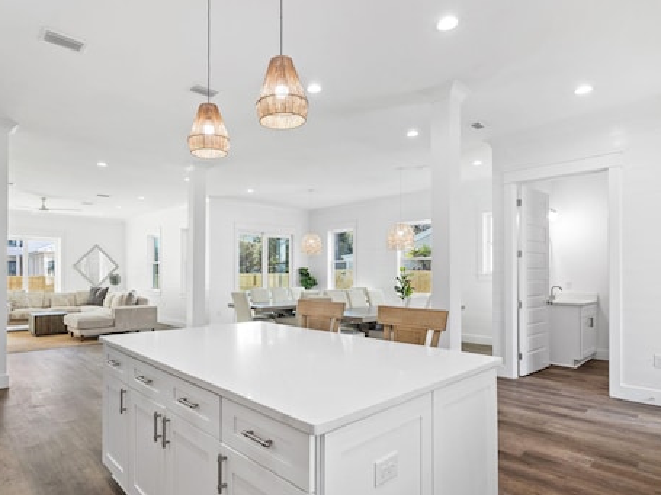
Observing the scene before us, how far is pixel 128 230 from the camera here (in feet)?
36.7

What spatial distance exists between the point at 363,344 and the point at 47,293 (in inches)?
375

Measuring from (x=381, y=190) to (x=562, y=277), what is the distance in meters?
3.25

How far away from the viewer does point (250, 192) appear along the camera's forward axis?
7.95 meters

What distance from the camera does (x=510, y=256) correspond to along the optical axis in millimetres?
4962

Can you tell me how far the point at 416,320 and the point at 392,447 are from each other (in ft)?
4.06

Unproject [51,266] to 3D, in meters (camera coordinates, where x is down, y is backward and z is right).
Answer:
(0.49, -10.14, -7.28)

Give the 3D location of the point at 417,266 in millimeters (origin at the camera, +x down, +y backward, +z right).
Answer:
(388, -8341, 1639)

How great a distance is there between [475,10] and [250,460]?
8.89ft

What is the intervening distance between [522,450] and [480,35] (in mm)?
2779

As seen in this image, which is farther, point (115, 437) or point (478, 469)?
point (115, 437)

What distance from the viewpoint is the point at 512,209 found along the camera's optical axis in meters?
5.02

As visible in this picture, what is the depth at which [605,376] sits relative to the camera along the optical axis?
5136 mm

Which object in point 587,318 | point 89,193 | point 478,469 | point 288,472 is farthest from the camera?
point 89,193

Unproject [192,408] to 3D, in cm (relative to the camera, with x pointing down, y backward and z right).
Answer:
(60, -148, -52)

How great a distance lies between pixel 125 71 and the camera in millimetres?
3176

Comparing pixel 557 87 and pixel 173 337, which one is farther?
pixel 557 87

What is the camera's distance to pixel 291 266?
9882 mm

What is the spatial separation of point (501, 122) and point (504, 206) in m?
0.97

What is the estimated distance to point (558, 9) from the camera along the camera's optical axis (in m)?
2.70

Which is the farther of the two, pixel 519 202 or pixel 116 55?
pixel 519 202

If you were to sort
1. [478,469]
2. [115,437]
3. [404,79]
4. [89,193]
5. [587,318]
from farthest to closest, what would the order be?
[89,193]
[587,318]
[404,79]
[115,437]
[478,469]

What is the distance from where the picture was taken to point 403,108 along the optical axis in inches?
161
